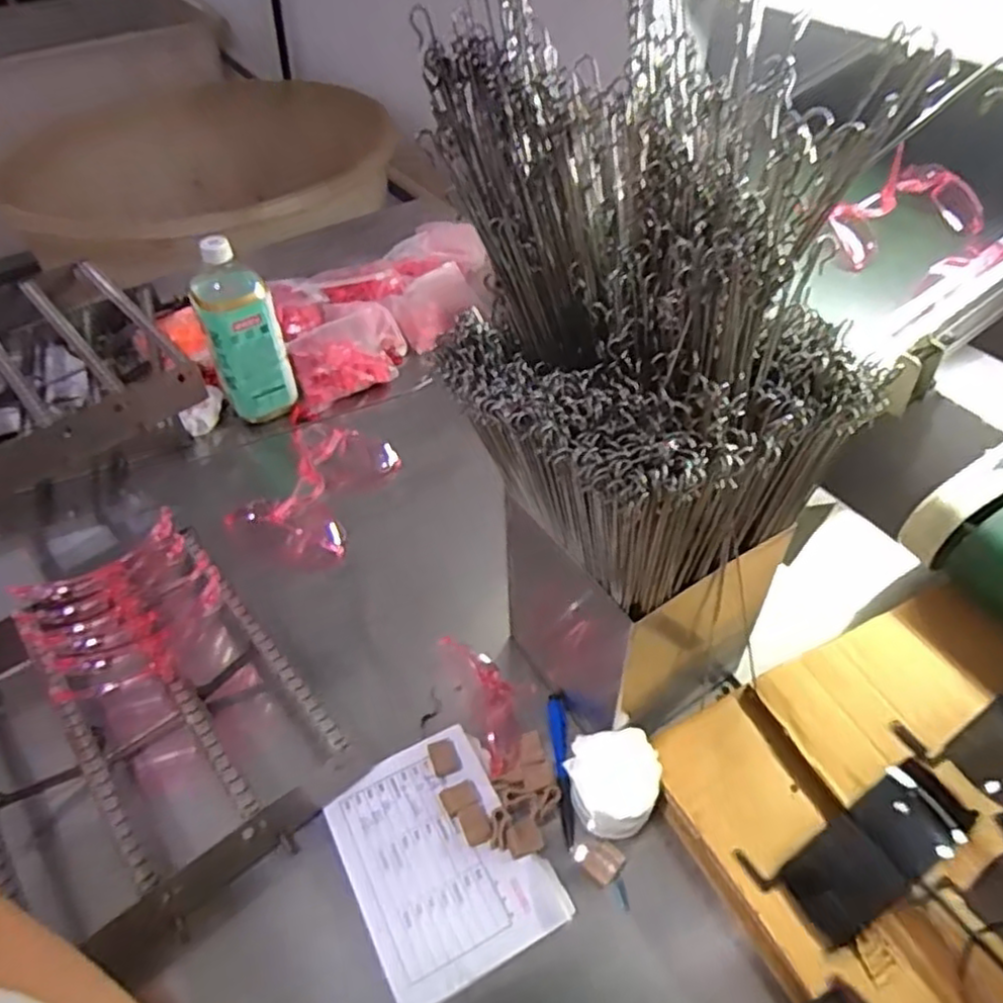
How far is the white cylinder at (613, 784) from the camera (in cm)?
55.5
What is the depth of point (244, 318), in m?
0.82
